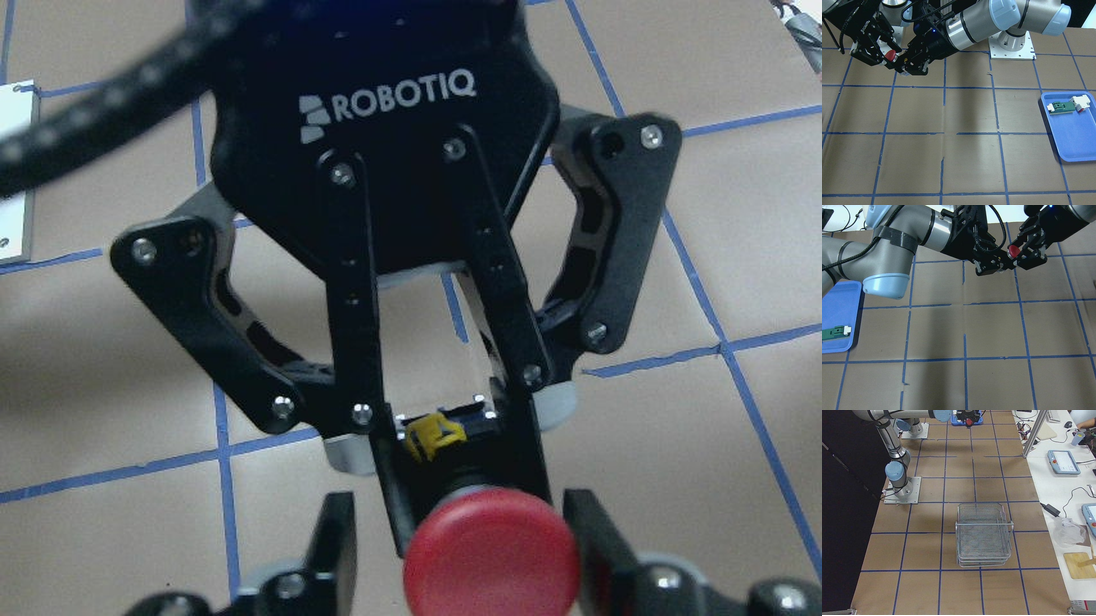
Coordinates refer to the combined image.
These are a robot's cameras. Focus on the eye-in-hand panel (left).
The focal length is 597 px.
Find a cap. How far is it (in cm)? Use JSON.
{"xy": [490, 559], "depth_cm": 13.3}
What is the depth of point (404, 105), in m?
0.135
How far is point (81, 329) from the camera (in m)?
0.603
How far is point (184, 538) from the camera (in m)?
0.519
